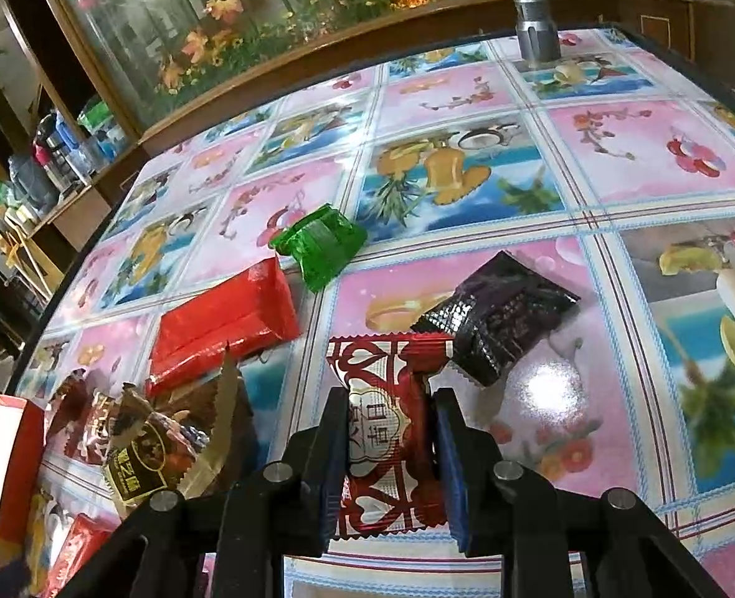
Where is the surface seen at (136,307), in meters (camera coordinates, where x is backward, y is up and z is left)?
(-0.278, -0.006, 0.192)

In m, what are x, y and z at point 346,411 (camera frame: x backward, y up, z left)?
(-0.104, -0.031, 0.006)

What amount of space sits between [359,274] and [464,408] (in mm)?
94

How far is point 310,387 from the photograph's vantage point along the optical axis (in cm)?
16.6

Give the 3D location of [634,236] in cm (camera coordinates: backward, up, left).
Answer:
(-15.1, 3.1, -12.8)

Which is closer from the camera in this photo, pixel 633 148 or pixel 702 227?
pixel 702 227

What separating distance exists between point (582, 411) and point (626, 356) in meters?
0.029

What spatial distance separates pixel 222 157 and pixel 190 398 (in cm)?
37.6

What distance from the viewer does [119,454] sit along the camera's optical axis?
12.9 centimetres

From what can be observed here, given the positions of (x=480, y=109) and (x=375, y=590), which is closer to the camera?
(x=375, y=590)

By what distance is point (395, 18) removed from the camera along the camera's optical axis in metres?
0.902

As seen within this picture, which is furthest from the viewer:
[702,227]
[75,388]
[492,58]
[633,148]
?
[492,58]

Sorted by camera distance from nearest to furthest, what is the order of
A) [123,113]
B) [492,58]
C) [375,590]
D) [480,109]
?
[375,590]
[480,109]
[492,58]
[123,113]

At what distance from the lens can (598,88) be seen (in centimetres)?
25.0

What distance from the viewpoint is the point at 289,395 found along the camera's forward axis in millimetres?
168

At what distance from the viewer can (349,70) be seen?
18.42 inches

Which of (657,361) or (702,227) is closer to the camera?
(657,361)

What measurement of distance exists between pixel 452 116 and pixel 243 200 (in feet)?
0.635

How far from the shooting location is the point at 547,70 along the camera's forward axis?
0.300 meters

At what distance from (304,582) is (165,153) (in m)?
0.641

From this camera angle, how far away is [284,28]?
3.246ft

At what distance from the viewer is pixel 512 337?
0.134m

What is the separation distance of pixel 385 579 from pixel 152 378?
0.166 metres
